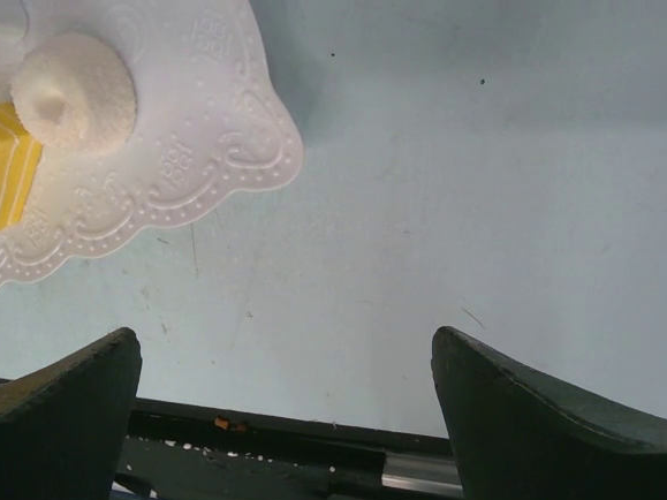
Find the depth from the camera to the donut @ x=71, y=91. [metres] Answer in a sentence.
It's roughly 0.22 metres from the lens.

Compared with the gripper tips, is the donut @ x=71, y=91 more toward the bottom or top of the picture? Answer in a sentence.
The donut @ x=71, y=91 is closer to the top edge than the gripper tips.

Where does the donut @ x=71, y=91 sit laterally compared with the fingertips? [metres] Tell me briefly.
Just about 0.09 metres left.

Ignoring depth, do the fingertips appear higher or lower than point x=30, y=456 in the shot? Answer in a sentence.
The fingertips are higher in the shot.

